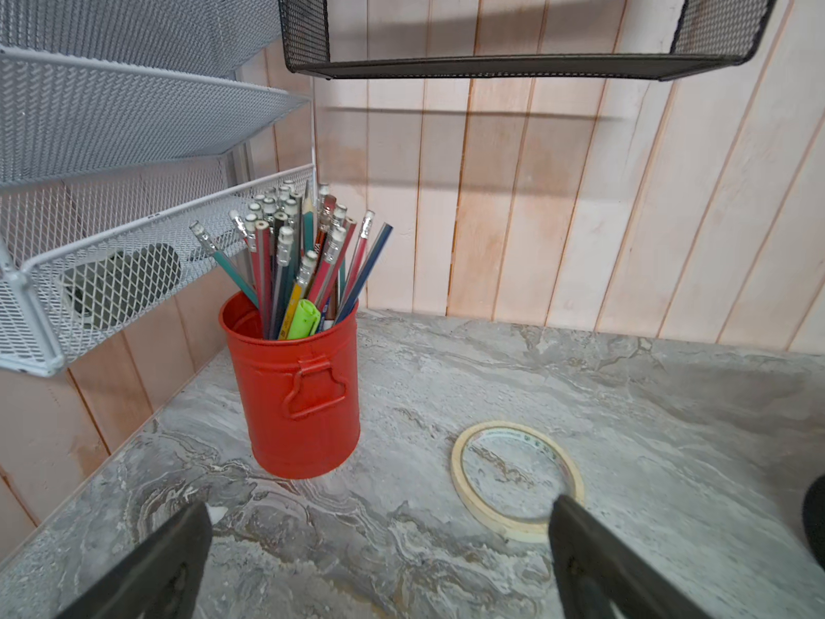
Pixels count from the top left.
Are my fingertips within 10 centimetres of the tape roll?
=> No.
